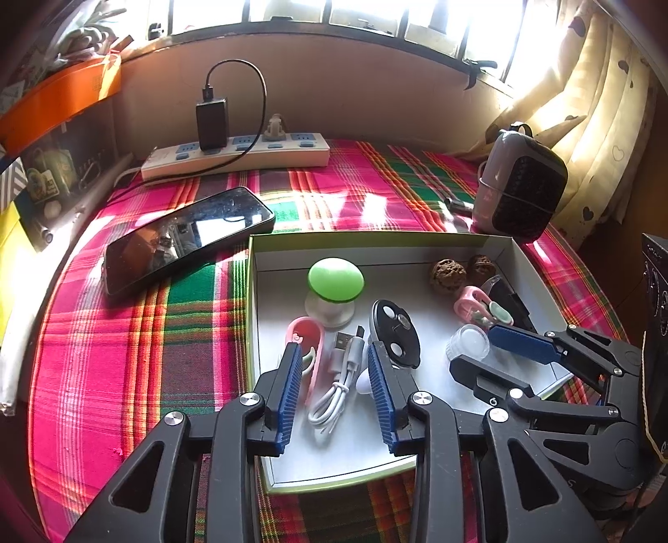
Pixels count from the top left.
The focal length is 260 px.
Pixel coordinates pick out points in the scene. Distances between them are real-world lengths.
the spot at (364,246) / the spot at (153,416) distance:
18.3cm
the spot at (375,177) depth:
32.0cm
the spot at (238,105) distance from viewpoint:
35.0cm
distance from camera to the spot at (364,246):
18.5cm
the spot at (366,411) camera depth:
13.2cm
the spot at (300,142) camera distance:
30.7cm
